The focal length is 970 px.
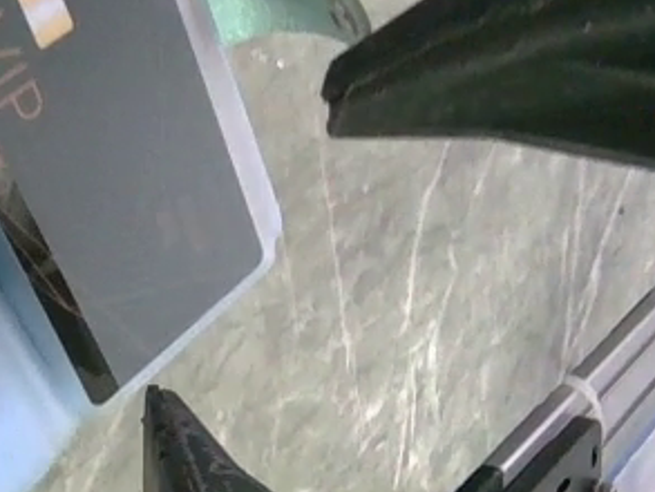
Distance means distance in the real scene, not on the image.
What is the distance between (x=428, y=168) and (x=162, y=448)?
22.8 centimetres

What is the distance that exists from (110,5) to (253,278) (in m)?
0.072

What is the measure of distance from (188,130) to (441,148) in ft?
0.503

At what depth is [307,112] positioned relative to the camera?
269 millimetres

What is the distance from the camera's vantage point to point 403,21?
6.47 inches

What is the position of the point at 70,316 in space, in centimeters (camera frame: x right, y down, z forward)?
(-4.9, 1.3, 18.0)

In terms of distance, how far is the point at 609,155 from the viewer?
7.09 inches

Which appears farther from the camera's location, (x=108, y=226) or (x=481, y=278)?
(x=481, y=278)

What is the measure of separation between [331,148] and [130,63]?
10.7 cm

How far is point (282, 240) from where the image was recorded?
266 millimetres

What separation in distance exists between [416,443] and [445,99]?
0.659 feet

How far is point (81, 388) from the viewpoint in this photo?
0.185 metres

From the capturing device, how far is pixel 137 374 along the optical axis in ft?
0.644

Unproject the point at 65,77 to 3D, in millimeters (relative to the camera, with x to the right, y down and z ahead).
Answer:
(-47, -31, 169)

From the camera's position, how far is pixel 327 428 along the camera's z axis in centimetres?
29.7

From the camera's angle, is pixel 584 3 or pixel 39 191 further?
pixel 39 191

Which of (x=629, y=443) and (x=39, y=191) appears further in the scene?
(x=629, y=443)

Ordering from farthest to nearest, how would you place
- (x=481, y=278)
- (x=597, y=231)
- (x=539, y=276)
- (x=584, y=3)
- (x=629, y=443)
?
1. (x=629, y=443)
2. (x=597, y=231)
3. (x=539, y=276)
4. (x=481, y=278)
5. (x=584, y=3)

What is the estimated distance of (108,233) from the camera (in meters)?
0.184

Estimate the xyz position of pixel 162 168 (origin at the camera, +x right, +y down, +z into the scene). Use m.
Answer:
(-0.033, -0.015, 0.191)

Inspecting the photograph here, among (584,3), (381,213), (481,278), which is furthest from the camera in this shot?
(481,278)

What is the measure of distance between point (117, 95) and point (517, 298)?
0.829ft

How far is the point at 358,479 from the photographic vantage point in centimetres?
31.6
